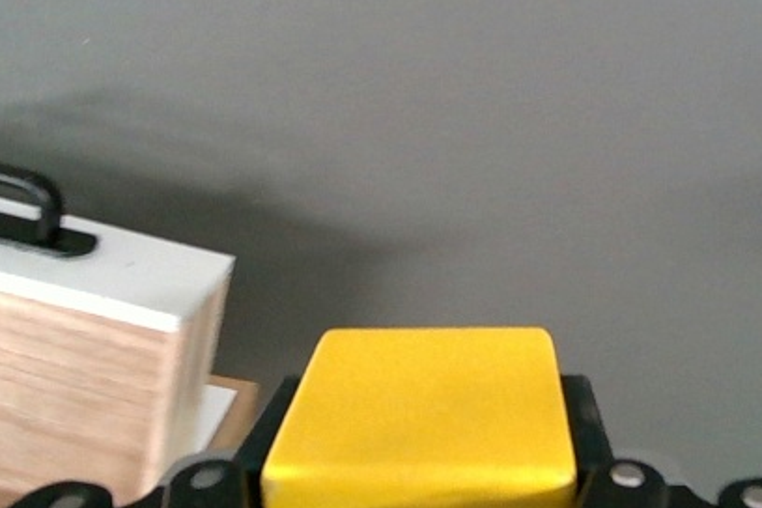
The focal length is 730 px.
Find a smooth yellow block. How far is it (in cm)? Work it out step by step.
Location: (419, 467)
Edge pixels: (264, 470), (574, 470)
Size in pixels = 574 - 264 = 310 px
Physical size ~ 4.9 cm
Depth = focal length * physical size / size in pixels = 730 * 4.9 / 310 = 11.5 cm
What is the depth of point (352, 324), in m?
0.542
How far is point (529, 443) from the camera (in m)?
0.119
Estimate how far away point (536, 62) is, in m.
0.482
